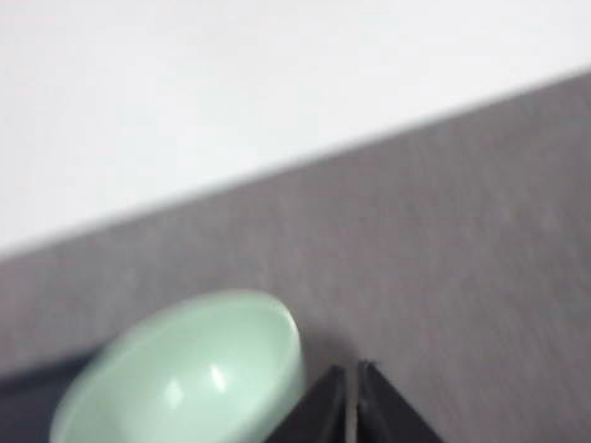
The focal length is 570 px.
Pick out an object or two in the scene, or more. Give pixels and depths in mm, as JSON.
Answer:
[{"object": "green bowl", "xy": [176, 400], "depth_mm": 367}]

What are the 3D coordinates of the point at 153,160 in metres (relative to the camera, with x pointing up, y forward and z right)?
(0.077, 0.754, -0.180)

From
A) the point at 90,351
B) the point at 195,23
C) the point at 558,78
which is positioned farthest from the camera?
the point at 195,23

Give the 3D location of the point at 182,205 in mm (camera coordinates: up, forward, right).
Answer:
(19, 682, -131)

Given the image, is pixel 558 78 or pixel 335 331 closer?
pixel 335 331

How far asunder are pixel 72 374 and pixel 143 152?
0.38 metres

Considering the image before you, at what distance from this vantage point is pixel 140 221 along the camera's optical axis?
0.68 metres

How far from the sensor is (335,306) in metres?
0.39

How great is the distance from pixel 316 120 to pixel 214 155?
0.14 m

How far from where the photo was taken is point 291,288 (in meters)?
0.43

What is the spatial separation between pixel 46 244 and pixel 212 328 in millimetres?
438

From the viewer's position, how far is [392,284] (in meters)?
0.39

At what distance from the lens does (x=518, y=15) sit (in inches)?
25.56

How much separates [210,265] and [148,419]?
178mm

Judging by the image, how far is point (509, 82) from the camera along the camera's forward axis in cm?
68.3

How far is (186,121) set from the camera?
729 mm

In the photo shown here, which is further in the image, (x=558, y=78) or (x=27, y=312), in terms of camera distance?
(x=558, y=78)

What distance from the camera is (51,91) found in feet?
2.37
